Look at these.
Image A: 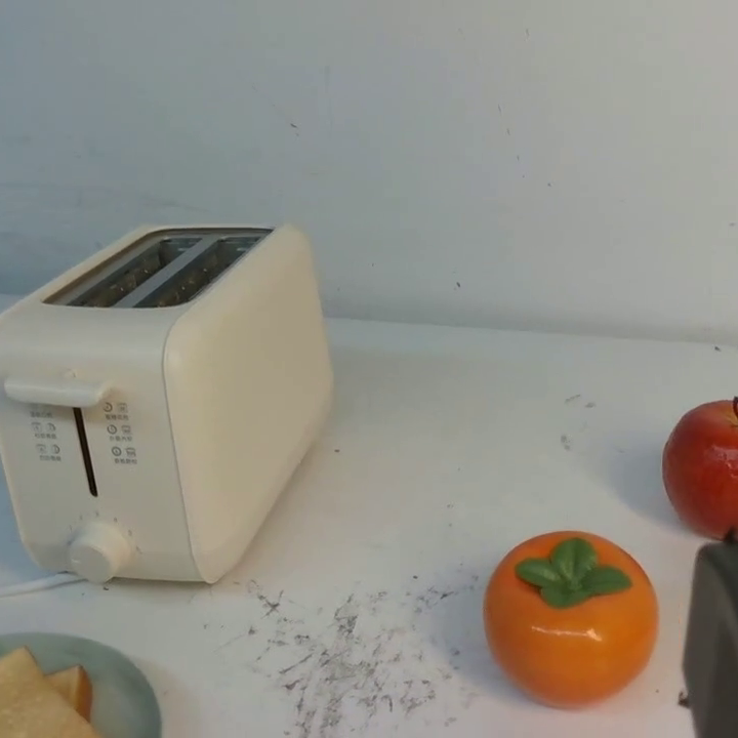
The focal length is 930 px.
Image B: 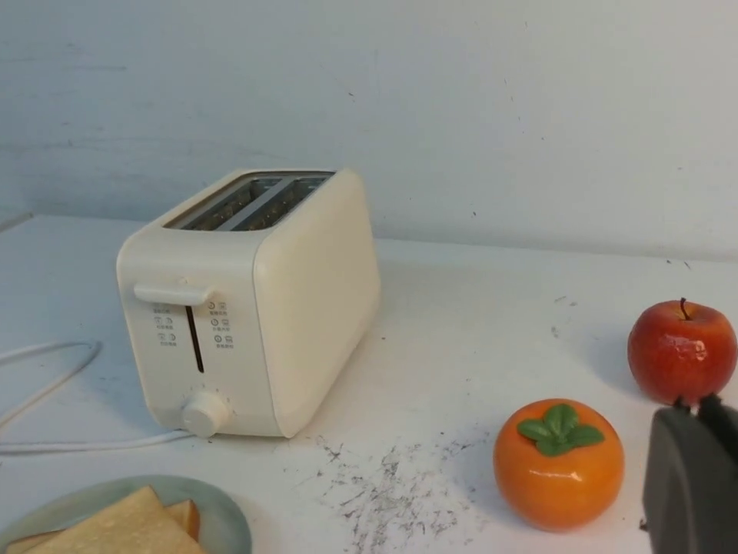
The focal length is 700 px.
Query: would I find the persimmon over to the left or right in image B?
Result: right
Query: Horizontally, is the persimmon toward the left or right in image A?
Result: right
